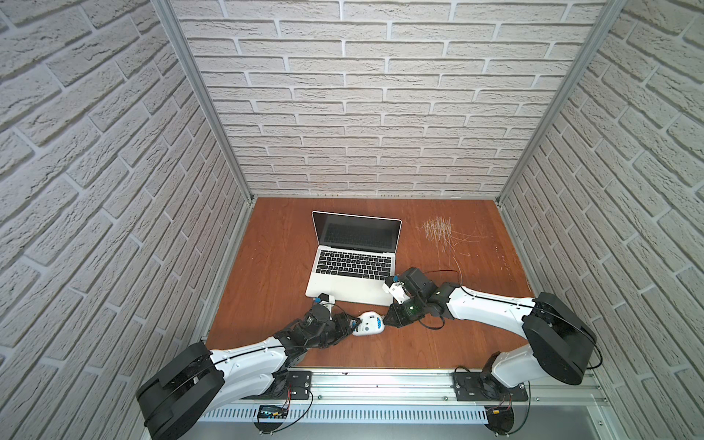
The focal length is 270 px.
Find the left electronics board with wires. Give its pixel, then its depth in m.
(264, 411), 0.737 m
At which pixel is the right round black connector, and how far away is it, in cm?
(501, 419), 71.2 cm
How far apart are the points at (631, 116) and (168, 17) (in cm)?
122.9
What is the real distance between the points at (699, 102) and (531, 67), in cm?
42.2
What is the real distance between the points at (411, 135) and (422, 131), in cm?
4.4
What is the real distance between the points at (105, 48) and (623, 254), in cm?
129.1
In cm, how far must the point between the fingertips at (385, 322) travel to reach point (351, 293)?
16.4
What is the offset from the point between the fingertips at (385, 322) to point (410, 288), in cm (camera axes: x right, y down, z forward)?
5.7, -13.9, -12.5
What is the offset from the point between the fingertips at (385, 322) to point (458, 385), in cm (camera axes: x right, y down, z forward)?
20.2, 14.9, -8.2
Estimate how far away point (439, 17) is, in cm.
73.6
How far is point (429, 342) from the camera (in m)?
0.836
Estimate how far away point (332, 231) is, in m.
1.091
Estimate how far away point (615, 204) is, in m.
0.704
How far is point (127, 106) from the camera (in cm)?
60.6
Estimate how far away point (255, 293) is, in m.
0.938
